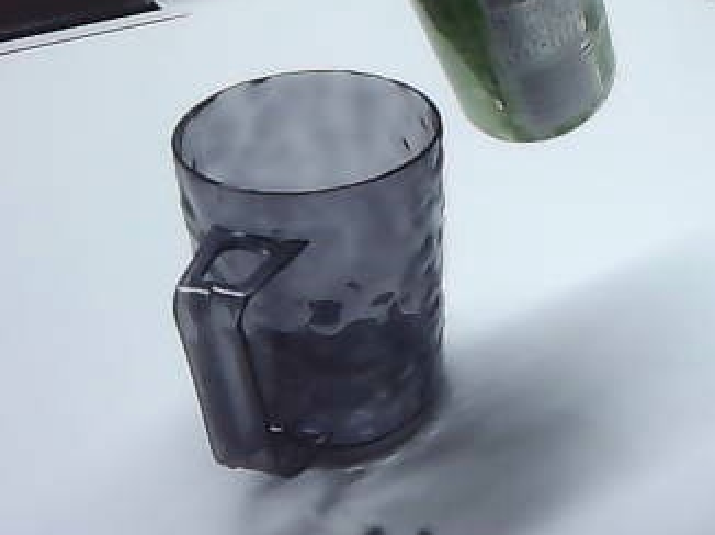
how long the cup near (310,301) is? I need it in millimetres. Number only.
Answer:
116
